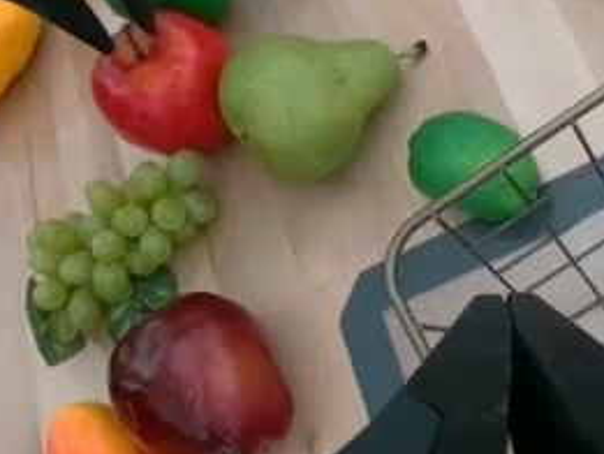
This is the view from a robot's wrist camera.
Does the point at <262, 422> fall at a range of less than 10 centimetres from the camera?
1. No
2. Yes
1

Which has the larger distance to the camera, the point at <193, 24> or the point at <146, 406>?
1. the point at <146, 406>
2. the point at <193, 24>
2

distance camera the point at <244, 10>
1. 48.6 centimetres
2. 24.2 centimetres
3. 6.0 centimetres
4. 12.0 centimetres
1

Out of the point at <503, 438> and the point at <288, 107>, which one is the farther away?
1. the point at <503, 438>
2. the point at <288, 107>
2

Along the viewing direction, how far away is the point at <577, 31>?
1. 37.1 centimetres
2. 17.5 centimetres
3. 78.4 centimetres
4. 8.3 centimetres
1

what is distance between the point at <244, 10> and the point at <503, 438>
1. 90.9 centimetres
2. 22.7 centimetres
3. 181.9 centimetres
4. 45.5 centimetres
4

